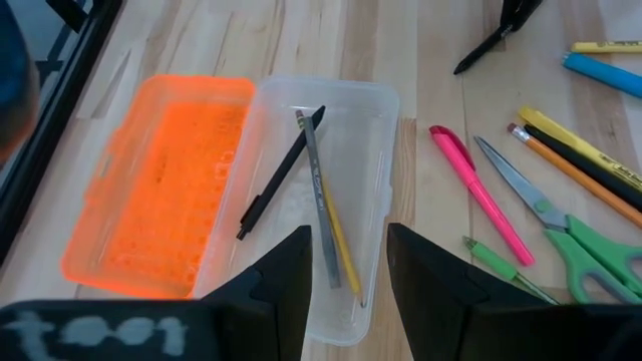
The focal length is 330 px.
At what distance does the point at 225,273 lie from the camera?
10.74 inches

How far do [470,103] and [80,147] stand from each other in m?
0.42

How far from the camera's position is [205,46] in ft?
1.29

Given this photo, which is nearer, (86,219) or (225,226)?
(225,226)

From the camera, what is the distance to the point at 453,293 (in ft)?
0.21

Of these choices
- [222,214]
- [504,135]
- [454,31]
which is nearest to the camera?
[222,214]

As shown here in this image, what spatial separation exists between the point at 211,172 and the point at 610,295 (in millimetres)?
343

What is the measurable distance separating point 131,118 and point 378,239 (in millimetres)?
277

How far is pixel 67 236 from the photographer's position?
1.065 ft

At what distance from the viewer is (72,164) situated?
358mm

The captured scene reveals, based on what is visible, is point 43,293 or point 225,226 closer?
point 225,226

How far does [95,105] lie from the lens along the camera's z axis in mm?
386

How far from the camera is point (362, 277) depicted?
0.857 ft

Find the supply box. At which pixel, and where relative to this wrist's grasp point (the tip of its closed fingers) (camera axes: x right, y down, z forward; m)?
(342, 191), offset (0.007, -0.013, 0.183)

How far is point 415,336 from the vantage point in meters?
0.08

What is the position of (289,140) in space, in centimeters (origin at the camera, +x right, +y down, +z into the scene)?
(-3.3, -4.3, 32.0)

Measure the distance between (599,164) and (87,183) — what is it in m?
0.49

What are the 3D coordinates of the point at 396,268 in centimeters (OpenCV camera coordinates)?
(2.2, 2.5, 9.5)
